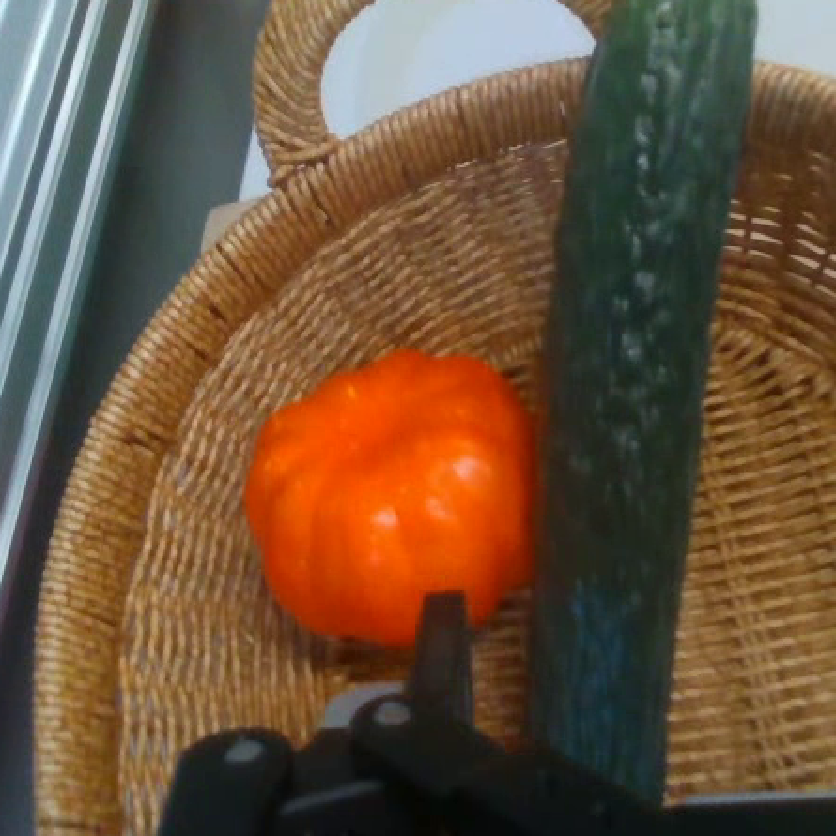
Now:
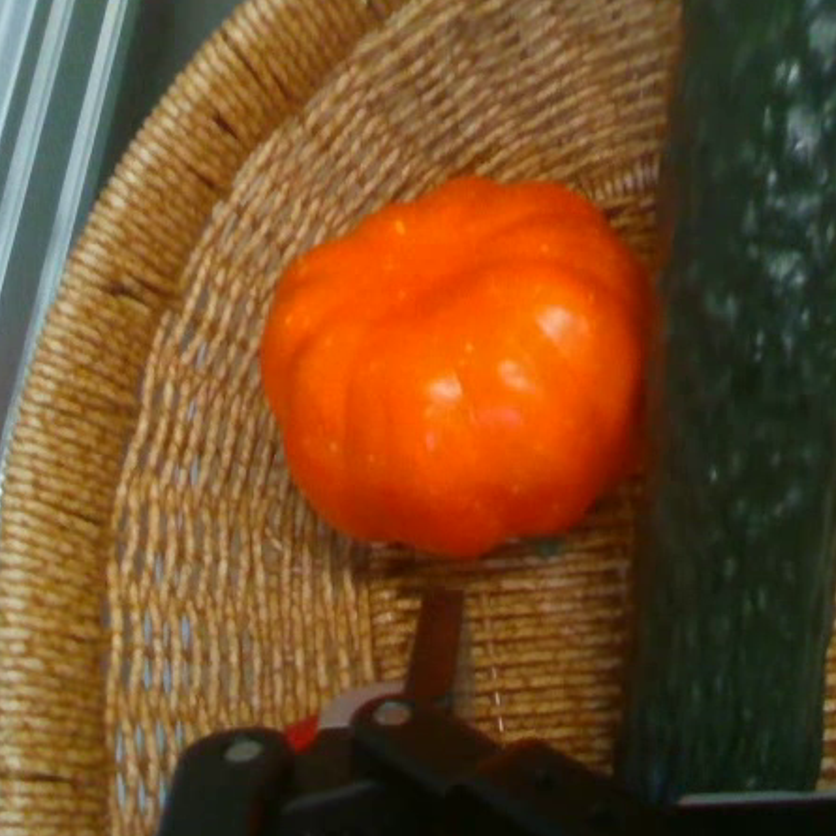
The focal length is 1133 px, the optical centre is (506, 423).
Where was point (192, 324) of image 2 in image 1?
[186, 463]
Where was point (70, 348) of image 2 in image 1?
[95, 487]
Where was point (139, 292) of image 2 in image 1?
[148, 441]
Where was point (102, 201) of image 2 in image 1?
[122, 372]
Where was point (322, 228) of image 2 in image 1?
[288, 383]
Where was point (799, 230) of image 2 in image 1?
[633, 410]
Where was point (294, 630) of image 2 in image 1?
[263, 709]
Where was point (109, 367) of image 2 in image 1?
[124, 500]
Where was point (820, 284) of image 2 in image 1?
[649, 447]
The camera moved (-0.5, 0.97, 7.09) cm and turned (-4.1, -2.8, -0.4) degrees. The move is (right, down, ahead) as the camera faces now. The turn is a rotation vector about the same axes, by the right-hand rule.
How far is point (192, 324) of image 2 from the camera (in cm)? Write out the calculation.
In image 1: (186, 463)
Lens distortion: small
Corrected for the turn = (186, 463) rotated by (4.1, 2.8, 0.4) degrees = (245, 380)
Parallax in y = 380 − 324 = 56 px
Pixels from centre = 380 − 423 = -43 px
Depth = (focal length × move down − pixels from centre × move ahead) / parallax = (1133 × 0.97 − (-43) × 7.09) / 56 = (1099.01 − (-304.87)) / 56 = 1403.88 / 56 = 25.1 cm
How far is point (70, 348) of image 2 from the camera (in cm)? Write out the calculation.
In image 1: (95, 487)
Lens distortion: small
Corrected for the turn = (95, 487) rotated by (4.1, 2.8, 0.4) degrees = (157, 403)
Parallax in x = 157 − 70 = 87 px
Pixels from centre = 157 − 506 = -349 px
Depth = (focal length × move right − pixels from centre × move ahead) / parallax = (1133 × (-0.5) − (-349) × 7.09) / 87 = (-566.5 − (-2474.41)) / 87 = 1907.91 / 87 = 21.9 cm
